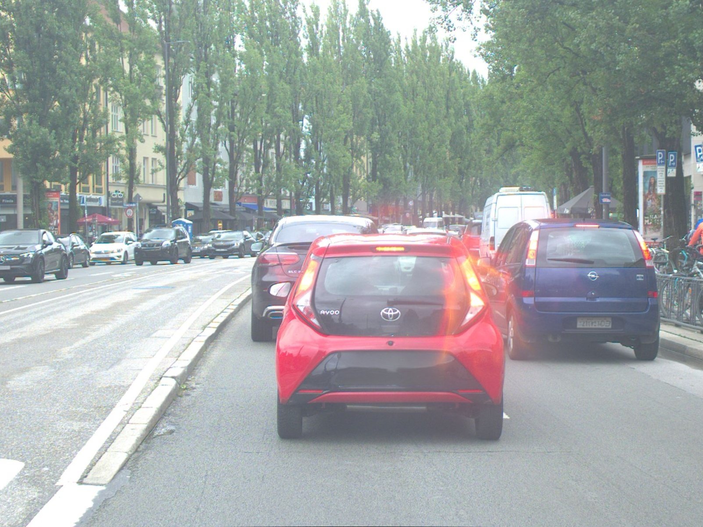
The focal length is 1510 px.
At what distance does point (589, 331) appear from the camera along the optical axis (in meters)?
15.8

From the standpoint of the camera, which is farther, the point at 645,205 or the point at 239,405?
the point at 645,205

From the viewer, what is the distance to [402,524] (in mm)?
7888

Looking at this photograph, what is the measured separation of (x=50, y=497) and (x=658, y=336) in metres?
9.23

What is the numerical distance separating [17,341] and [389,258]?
8.79 meters

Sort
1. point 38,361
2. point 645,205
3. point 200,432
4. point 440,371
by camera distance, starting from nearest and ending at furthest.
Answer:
1. point 440,371
2. point 200,432
3. point 38,361
4. point 645,205

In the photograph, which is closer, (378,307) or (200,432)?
(378,307)

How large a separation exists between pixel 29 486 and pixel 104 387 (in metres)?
4.82

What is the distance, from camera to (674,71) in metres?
38.9

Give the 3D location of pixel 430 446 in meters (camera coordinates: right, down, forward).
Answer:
(0.56, 1.29, 10.68)

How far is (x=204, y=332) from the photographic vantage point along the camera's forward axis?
65.0 feet

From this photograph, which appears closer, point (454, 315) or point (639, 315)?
point (454, 315)

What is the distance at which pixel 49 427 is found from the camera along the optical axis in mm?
10958

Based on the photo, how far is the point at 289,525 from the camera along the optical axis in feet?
25.4

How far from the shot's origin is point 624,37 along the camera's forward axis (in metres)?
36.9

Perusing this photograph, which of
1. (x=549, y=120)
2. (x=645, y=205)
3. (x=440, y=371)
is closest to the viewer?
(x=440, y=371)

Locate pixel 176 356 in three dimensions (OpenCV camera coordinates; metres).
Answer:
(-1.88, 1.00, 16.21)

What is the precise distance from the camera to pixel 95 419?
11631mm

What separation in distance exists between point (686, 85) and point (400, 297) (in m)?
26.2

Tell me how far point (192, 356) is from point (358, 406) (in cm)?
631

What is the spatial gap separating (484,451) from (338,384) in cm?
113

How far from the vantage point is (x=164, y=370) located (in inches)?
579

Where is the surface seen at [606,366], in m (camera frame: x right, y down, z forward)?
(2.81, 1.12, 16.57)
